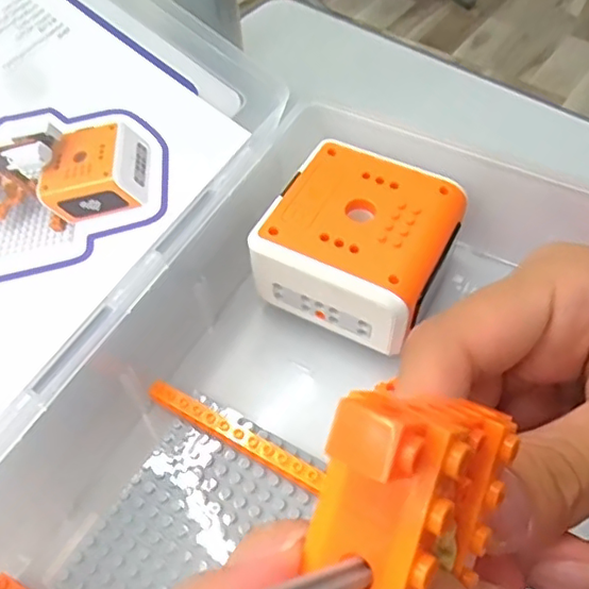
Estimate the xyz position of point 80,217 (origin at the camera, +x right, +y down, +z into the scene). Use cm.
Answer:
(-10.1, -3.6, 28.8)

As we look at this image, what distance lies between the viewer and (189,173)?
31.7 cm

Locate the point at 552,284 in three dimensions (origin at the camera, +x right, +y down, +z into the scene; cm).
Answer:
(6.2, -0.2, 14.8)

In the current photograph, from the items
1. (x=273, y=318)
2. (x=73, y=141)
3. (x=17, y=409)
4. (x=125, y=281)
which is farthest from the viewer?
(x=273, y=318)

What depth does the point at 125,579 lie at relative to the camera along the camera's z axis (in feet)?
0.86

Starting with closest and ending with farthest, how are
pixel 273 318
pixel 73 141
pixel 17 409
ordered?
pixel 17 409, pixel 73 141, pixel 273 318

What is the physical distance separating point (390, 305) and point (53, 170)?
0.566 feet

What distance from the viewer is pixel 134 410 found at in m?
0.31

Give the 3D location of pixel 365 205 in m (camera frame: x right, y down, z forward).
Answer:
(0.037, -0.046, 0.317)

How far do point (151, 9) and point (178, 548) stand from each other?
0.955 feet

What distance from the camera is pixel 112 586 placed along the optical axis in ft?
0.86

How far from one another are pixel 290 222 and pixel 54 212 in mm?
112

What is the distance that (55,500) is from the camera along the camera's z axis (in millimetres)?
288

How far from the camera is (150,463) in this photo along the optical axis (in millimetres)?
295

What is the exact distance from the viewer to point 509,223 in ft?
1.13

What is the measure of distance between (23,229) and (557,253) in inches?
8.88

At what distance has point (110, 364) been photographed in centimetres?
31.4

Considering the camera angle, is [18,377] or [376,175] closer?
[18,377]

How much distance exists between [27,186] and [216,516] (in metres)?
0.18

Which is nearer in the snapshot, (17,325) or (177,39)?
(17,325)

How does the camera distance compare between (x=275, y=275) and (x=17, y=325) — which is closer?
(x=17, y=325)

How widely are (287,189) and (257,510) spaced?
0.16 metres

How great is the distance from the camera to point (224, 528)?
0.28 meters
